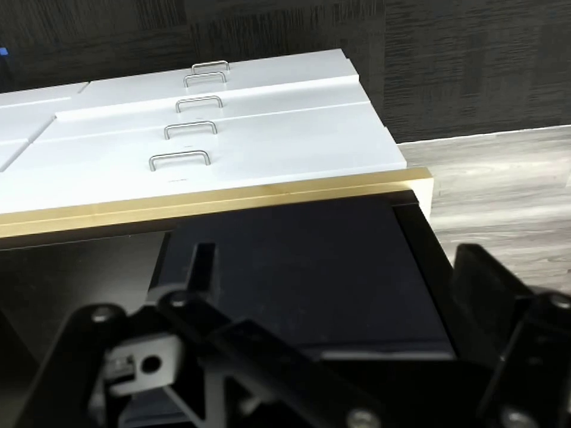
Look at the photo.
How far off is point (501, 223) from whoever took this picture? Use a full sentence.
Answer:
Point (501, 223) appears at a camera distance of 1.959 m.
How far off is point (333, 125) from whoever took this picture? Use a full sentence.
Answer:
Point (333, 125) appears at a camera distance of 0.894 m.
How far off is point (532, 412) from whoever took this picture? Use a full sentence.
Answer:
Point (532, 412) appears at a camera distance of 0.074 m.
How far off is point (269, 22) from whoever took this picture? Use a full sentence.
Answer:
Point (269, 22) appears at a camera distance of 1.437 m.
How far off is point (158, 249) from whoever took this picture? Use a full sentence.
Answer:
Point (158, 249) appears at a camera distance of 0.688 m.
How far off is point (235, 235) from whoever took this picture? Use a full sentence.
Answer:
Point (235, 235) appears at a camera distance of 0.630 m.
Let me know the depth of point (489, 195). Use a full sentence.
Answer:
The camera's distance to point (489, 195) comes out to 1.874 m.
Any idea how far point (532, 412) is from point (489, 195)? Use a full sentence.
Answer:
The actual distance between point (532, 412) and point (489, 195) is close to 1.972 m.
